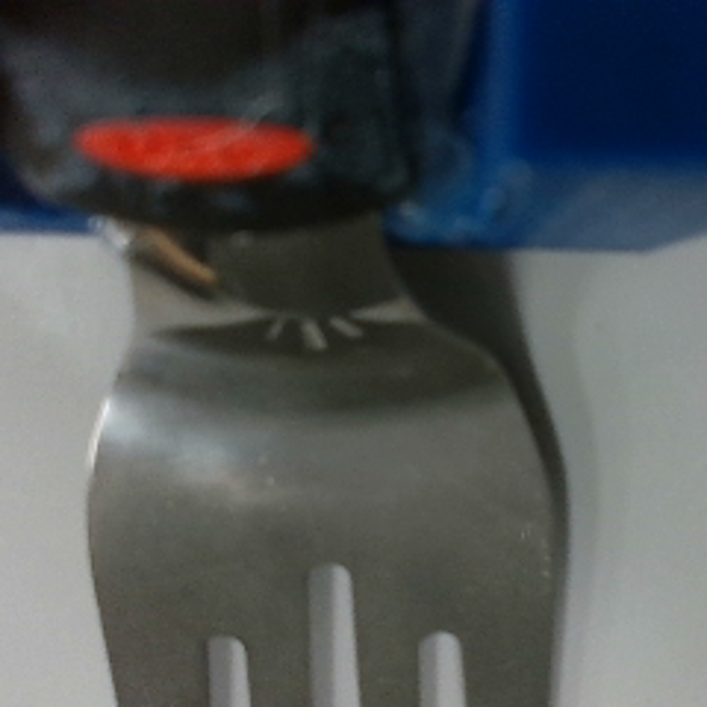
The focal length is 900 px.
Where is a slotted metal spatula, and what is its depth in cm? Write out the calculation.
Location: (299, 428)
Edge pixels: (95, 462), (540, 462)
Span in the image = 540 − 95 = 445 px
Physical span ≈ 3.9 cm
Distance from the camera = focal length × physical span / span in the image = 900 × 3.9 / 445 = 7.9 cm
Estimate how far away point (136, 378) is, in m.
0.077
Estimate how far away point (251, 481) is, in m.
0.080
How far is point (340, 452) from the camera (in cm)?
7.9
